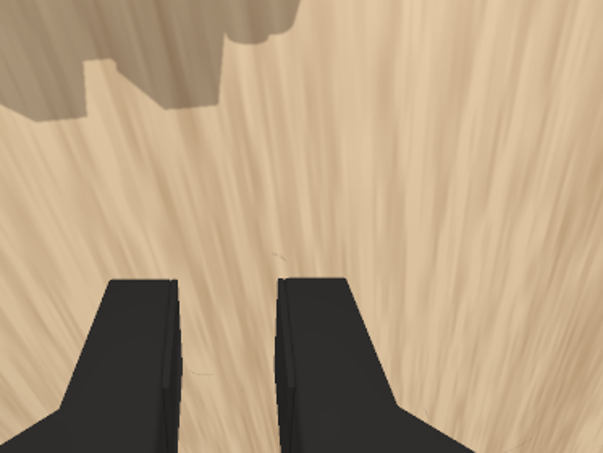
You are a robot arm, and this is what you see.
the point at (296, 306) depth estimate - 69 mm
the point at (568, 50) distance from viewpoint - 100 mm
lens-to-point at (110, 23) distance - 84 mm
